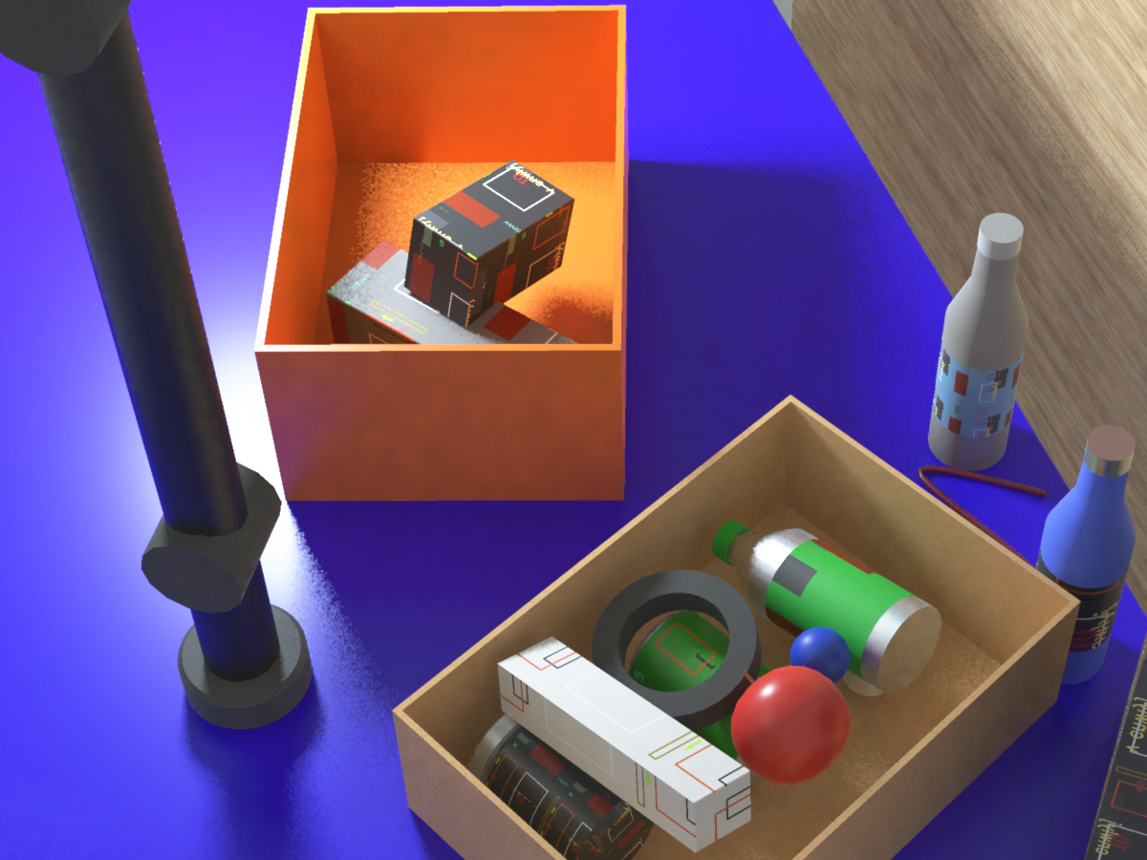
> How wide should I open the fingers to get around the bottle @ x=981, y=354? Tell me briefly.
0.2 ft, roughly.
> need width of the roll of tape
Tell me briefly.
That'd be about 0.4 ft.
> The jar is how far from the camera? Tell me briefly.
It's 4.7 ft away.
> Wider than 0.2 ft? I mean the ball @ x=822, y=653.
No
